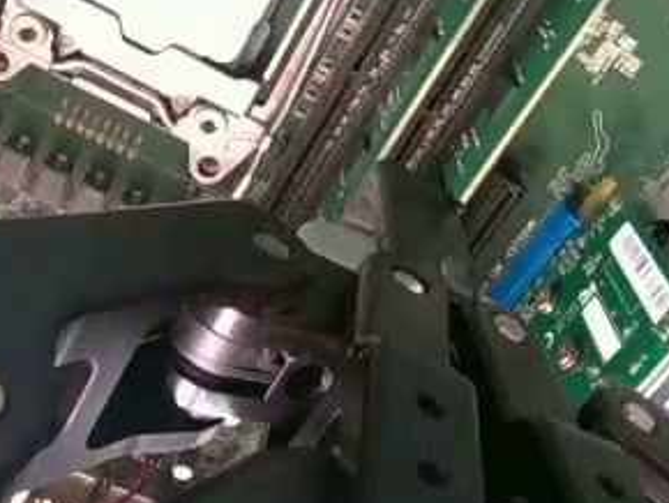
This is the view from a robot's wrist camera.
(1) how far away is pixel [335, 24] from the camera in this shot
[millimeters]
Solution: Depth: 214 millimeters.
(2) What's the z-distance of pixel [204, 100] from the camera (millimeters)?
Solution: 221 millimeters from the camera.
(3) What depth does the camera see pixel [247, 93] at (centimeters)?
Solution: Around 21.7 centimeters.
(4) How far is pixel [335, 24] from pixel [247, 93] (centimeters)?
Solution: Roughly 2.6 centimeters.
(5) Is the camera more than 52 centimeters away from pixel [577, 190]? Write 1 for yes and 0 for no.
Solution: 0
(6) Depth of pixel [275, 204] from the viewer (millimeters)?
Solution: It's 235 millimeters away.
